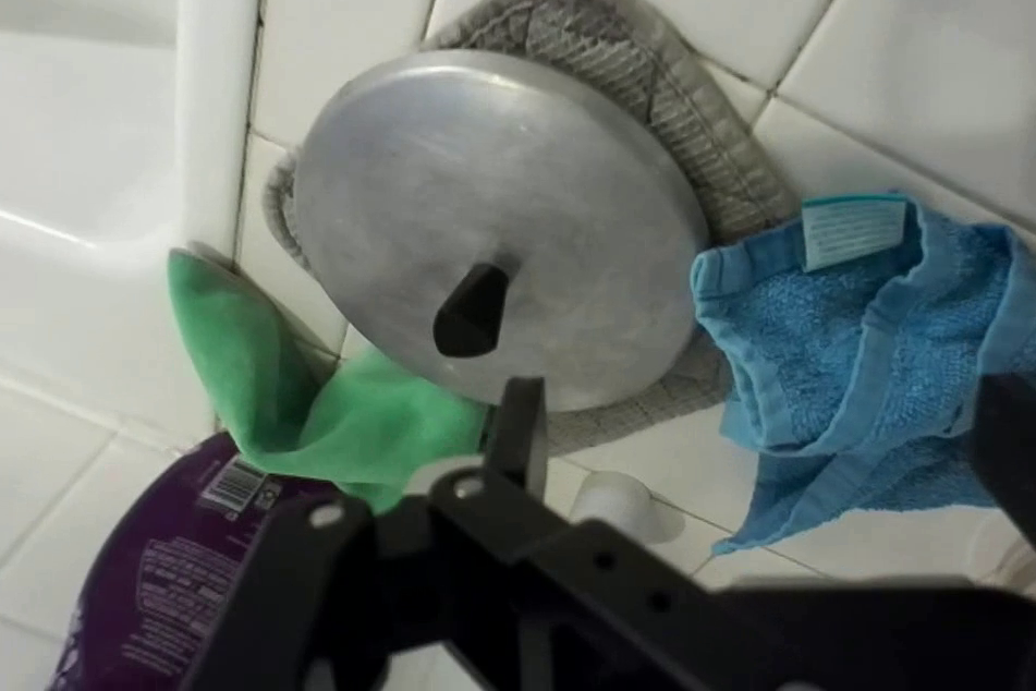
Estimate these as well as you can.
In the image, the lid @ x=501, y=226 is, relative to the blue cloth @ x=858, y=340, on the left.
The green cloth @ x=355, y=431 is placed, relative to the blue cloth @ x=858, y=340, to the left in this shot.
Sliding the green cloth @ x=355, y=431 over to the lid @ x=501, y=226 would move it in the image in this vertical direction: up.
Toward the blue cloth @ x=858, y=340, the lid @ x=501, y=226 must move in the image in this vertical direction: down.
